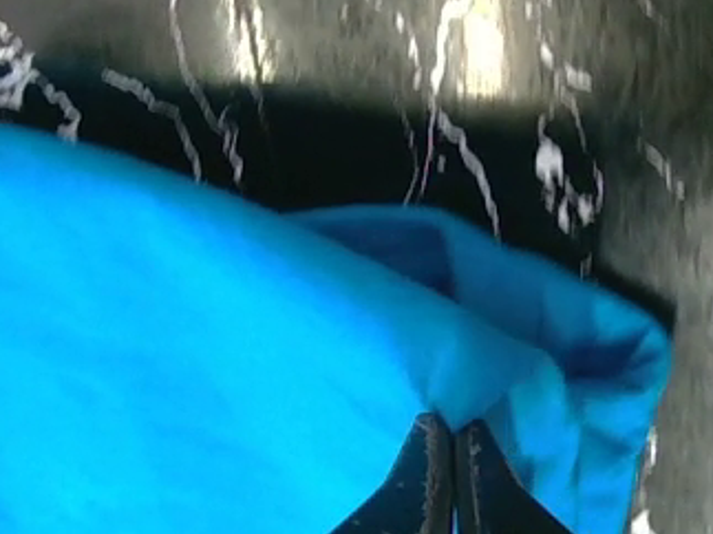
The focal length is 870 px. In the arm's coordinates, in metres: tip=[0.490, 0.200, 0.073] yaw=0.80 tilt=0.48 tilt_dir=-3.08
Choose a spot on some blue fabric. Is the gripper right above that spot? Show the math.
Blue fabric: pixel (162, 374)
Where the gripper would land: (489, 376)
Error right in the image ~ -0.090 m
Error up in the image ~ -0.029 m
Image right, in the arm's axes = (cos(yaw), sin(yaw)) = (cos(0.80), sin(0.80)) = (0.697, 0.717)
Image up, in the arm's axes = (-sin(yaw), cos(yaw)) = (-0.717, 0.697)
Move = error right * image right + error up * image up = -0.090 * (0.697, 0.717) + (-0.029) * (-0.717, 0.697) = (-0.042, -0.085) m
New position = tip + move = (0.490, 0.200) + (-0.042, -0.085) = (0.448, 0.115) m
Distance to move = sqrt((-0.042)**2 + (-0.085)**2) = 0.095 m
Lined up (within 0.02 m)? 0.095 >= 0.02, so no
